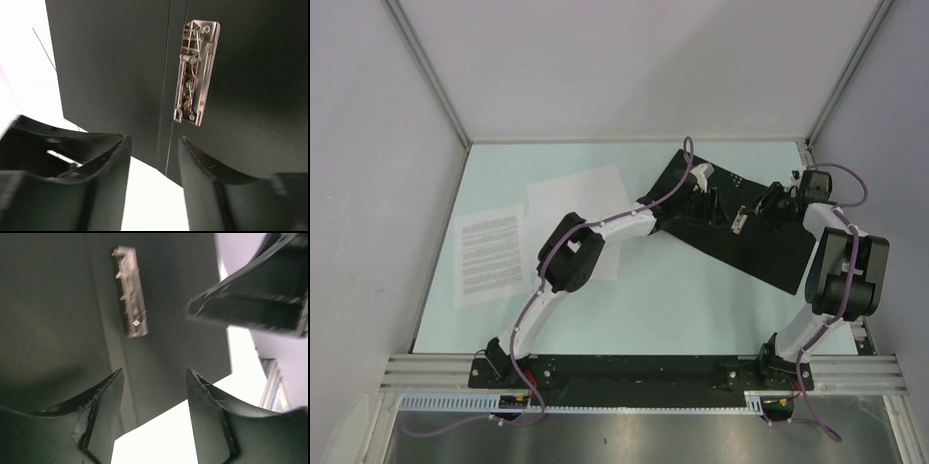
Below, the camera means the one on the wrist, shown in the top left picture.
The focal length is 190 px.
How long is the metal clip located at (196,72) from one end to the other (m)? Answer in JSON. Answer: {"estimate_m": 0.100}
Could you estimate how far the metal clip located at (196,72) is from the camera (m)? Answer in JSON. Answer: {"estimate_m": 0.182}
